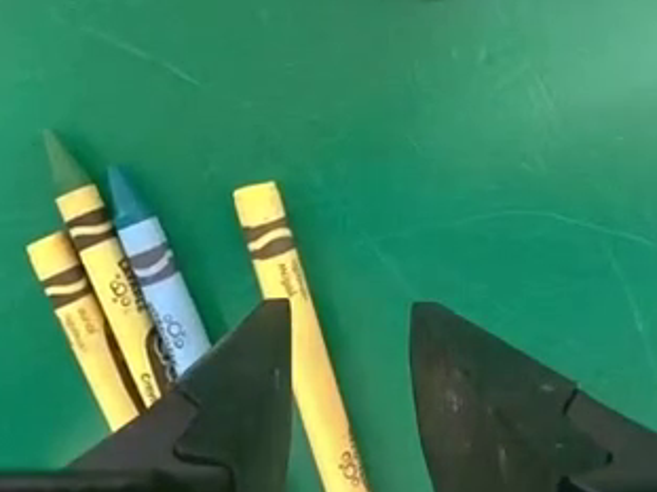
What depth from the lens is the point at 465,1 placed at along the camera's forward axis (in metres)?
0.122

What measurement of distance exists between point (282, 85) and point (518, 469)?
8.4 centimetres

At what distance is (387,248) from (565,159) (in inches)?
1.42

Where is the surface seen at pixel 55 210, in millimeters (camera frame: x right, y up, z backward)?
(-57, 7, -139)

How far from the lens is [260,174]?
0.435 feet

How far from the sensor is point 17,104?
135 mm

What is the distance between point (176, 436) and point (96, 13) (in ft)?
0.318

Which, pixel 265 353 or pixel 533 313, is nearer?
pixel 265 353

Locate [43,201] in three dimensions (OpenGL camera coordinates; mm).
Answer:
(-59, 9, -139)

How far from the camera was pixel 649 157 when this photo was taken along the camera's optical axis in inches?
4.87

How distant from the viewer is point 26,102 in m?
0.135

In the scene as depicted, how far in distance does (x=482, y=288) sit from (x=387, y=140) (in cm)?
3.3

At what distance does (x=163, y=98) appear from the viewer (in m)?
0.132

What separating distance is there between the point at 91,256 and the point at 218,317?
2.8 cm

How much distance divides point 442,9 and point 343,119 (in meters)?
0.027

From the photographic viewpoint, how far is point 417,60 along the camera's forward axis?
0.125 metres

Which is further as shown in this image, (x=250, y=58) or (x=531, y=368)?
(x=250, y=58)

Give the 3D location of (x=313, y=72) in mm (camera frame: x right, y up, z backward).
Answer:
(-3, 33, -128)

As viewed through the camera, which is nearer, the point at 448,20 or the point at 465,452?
the point at 465,452

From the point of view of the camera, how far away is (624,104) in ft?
0.402

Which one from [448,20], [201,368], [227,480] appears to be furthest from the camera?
[448,20]

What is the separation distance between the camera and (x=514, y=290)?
0.430 feet

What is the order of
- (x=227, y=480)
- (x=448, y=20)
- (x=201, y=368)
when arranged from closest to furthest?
(x=227, y=480), (x=201, y=368), (x=448, y=20)
